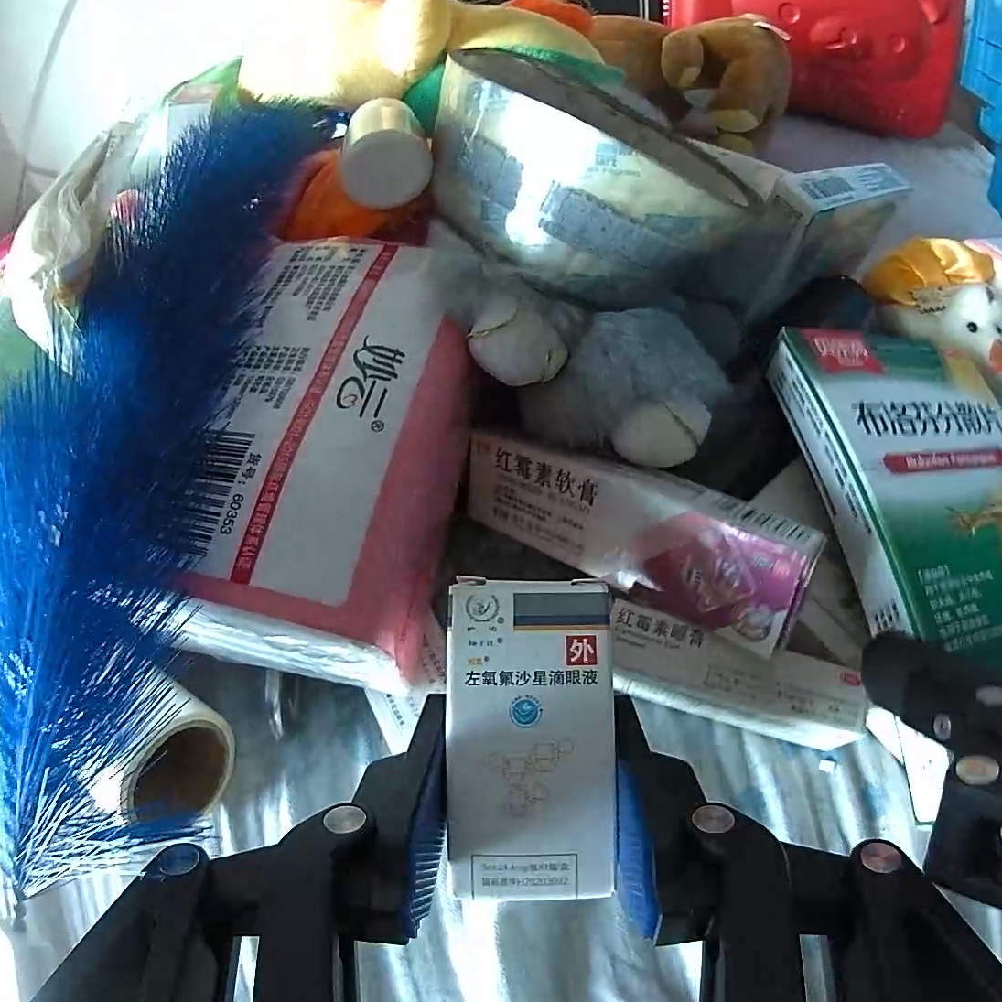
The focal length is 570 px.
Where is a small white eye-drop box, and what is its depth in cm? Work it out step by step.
Location: (531, 736)
Endpoints: (447, 740), (614, 740)
Span in the image = 614 - 447 = 167 px
True span ~ 3.0 cm
Depth = focal length * true span / span in the image = 570 * 3.0 / 167 = 10.2 cm
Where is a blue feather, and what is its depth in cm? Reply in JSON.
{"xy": [75, 488], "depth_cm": 8.6}
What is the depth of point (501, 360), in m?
0.131
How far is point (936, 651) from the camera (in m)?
0.089
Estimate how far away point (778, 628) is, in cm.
11.7
